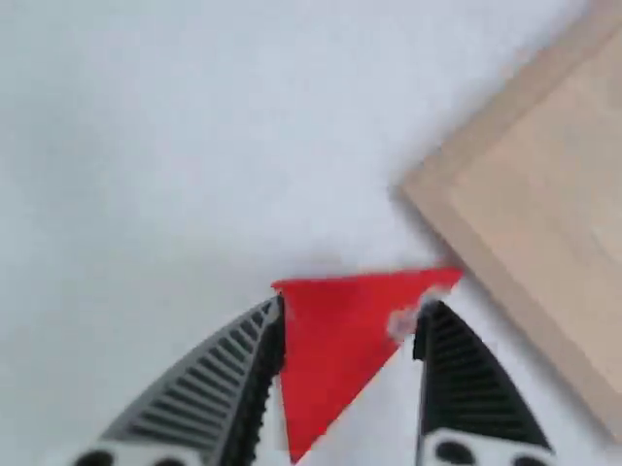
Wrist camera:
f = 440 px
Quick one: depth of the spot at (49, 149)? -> Depth: 16.9 centimetres.
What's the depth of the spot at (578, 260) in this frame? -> Approximately 14.6 centimetres.
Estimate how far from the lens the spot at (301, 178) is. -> 15.6 centimetres, roughly.
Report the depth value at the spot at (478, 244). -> The spot at (478, 244) sits about 15.0 centimetres away.
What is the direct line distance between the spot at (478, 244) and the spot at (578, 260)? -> My estimate is 3.2 centimetres.
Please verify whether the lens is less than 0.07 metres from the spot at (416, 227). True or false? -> False.
